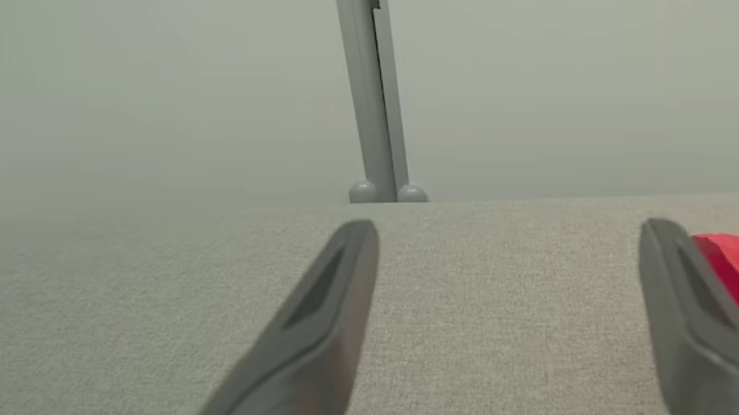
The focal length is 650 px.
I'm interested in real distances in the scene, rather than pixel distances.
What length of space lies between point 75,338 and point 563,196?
1.885 feet

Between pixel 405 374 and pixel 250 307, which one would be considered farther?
pixel 250 307

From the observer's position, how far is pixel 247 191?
0.933 meters

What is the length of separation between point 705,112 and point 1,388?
0.703m

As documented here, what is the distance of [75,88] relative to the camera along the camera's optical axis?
0.911 m

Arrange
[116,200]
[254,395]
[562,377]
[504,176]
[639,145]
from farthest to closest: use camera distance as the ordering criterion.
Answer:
[116,200] → [504,176] → [639,145] → [562,377] → [254,395]

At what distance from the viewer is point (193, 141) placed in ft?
2.987

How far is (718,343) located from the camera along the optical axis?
0.074 m

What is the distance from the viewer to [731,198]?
49.1cm

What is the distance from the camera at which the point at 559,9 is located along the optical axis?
2.299ft

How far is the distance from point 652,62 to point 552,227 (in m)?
0.351

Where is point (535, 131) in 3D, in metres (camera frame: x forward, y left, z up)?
(0.778, -0.202, 0.094)

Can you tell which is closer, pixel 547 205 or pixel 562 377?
pixel 562 377

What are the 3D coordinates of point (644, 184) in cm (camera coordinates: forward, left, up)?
(76.7, -34.1, 2.8)

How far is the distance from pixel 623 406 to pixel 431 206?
261 millimetres

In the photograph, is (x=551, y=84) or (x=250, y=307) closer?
(x=250, y=307)

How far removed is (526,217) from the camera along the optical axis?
19.37 inches

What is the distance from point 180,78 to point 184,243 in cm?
41.2

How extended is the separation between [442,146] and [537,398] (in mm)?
535

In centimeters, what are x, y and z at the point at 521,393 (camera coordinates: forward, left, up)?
(31.9, -7.4, -9.3)

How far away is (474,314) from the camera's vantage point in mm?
381

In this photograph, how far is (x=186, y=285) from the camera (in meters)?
0.458

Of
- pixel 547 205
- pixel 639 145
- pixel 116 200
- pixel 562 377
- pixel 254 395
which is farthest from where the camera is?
pixel 116 200
